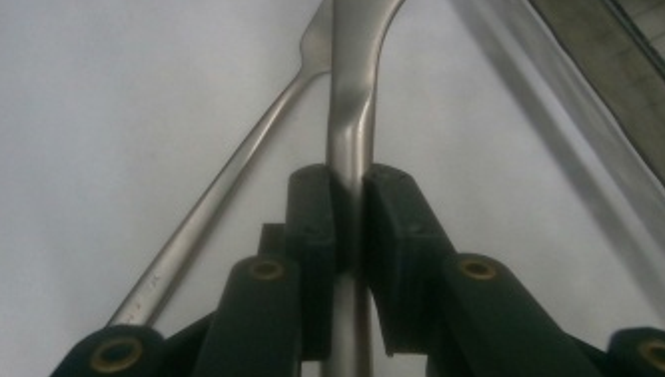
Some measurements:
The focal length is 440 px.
Q1. Based on this photo, what's the distance between point x=142, y=108 and point x=564, y=316, in centimeters?
A1. 16.6 centimeters

Q2. Based on this photo, what's the distance between point x=542, y=20 and point x=596, y=20, in centimeters?
A2. 2.8 centimeters

Q3. Based on this photo, what's the distance between point x=214, y=232 and point x=452, y=170, in centimeters?
A3. 8.7 centimeters

Q4. What's farther from the viewpoint: point x=596, y=20 or point x=542, y=20?
A4. Point x=542, y=20

Q5. What depth would a depth sensor at the camera report for point x=142, y=108, in centimeters?
A5. 16.5 centimeters

Q6. Less than 11 centimeters between the lens and point x=46, y=306? (yes/no)
A6. No

Q7. What distance separates point x=564, y=316 from the camera, in centimeters?
A7. 14.4 centimeters

Q8. distance from camera to point x=214, y=232, in centimeters?
A8. 15.4 centimeters

